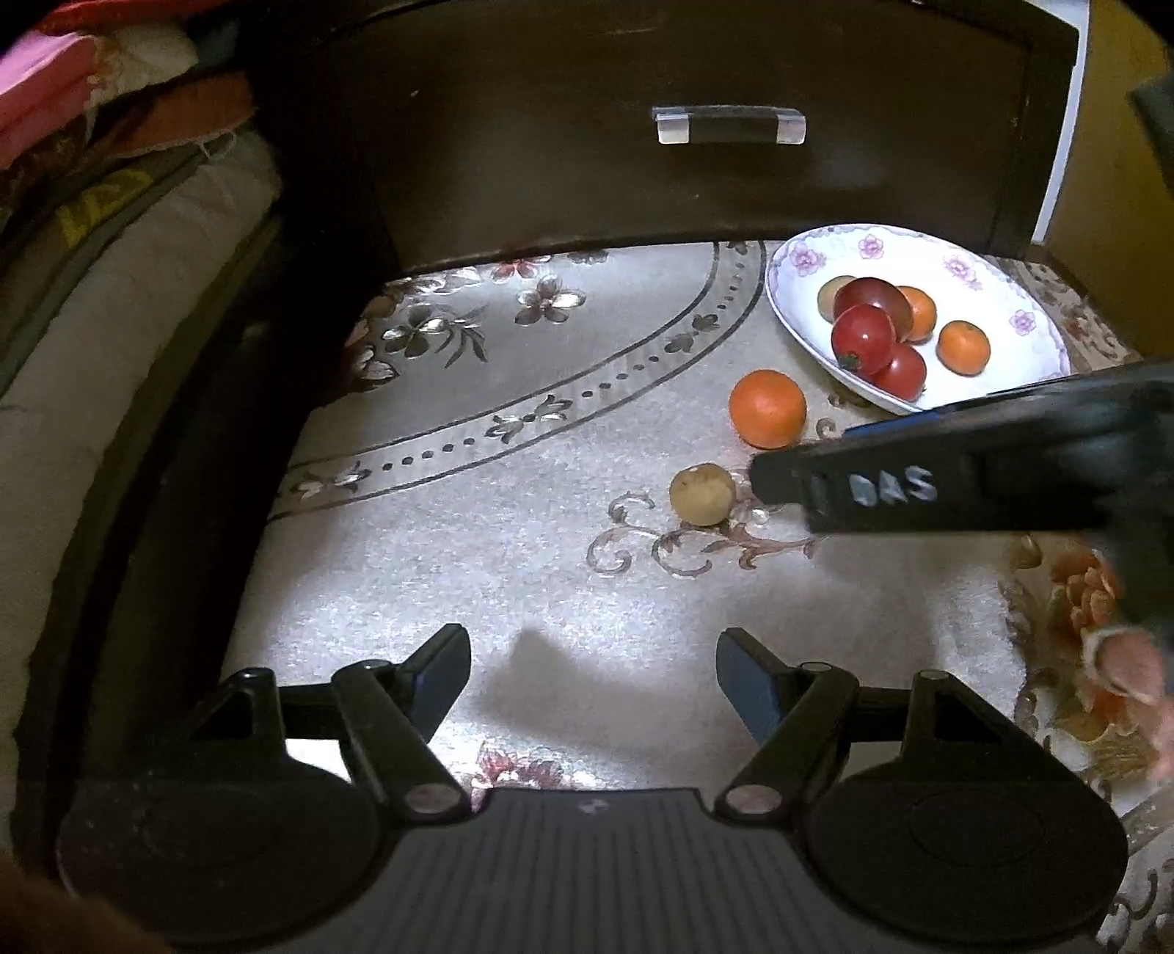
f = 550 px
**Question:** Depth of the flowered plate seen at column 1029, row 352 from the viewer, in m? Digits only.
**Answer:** 0.226

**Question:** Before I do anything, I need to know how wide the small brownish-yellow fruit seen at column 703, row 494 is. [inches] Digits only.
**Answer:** 1.0

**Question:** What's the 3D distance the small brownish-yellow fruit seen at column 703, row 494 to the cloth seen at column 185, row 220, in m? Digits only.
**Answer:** 0.283

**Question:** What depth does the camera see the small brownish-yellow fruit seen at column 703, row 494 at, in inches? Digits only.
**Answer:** 7.8

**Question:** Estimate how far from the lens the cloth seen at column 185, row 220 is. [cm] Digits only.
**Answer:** 18.8

